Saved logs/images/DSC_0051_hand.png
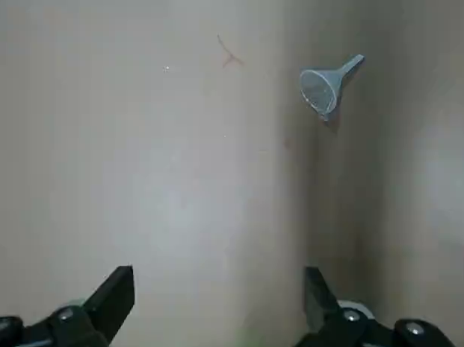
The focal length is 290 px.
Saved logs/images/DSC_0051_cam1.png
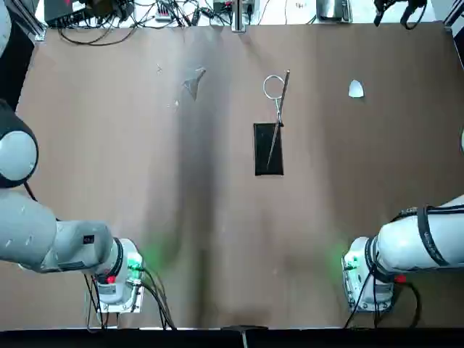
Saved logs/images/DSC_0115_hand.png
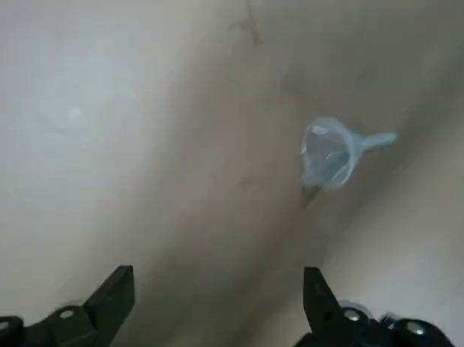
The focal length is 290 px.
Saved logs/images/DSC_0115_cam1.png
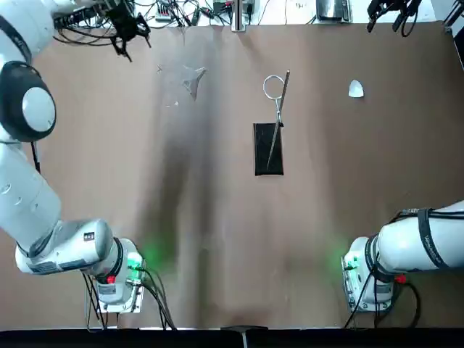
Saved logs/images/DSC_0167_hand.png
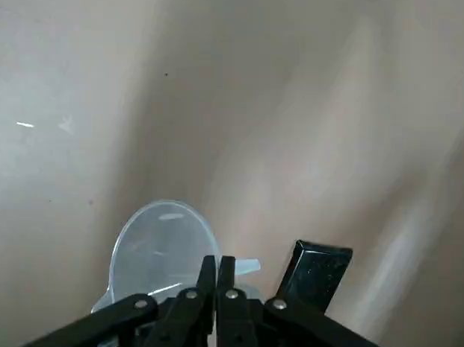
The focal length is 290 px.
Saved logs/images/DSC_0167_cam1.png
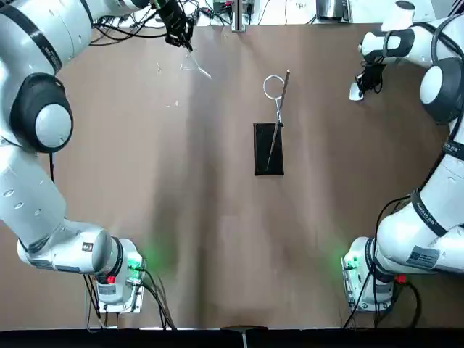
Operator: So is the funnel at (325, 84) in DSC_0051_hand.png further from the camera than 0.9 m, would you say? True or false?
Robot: False
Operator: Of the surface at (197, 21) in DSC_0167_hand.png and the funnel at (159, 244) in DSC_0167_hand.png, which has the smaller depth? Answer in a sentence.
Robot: The funnel at (159, 244) in DSC_0167_hand.png sits closer.
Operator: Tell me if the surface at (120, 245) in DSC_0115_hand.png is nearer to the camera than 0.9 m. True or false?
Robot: True
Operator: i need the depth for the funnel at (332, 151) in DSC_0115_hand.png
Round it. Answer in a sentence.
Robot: Its depth is about 0.41 m.
